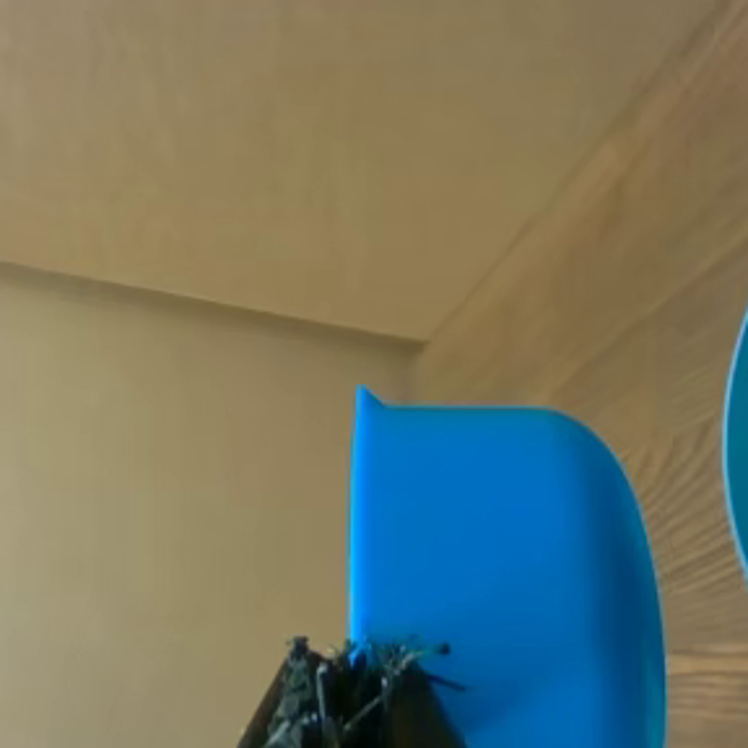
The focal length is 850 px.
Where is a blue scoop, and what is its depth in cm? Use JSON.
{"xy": [499, 567], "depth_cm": 10.2}
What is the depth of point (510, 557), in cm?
10.3
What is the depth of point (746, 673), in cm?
41.3
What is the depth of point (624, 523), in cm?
10.9
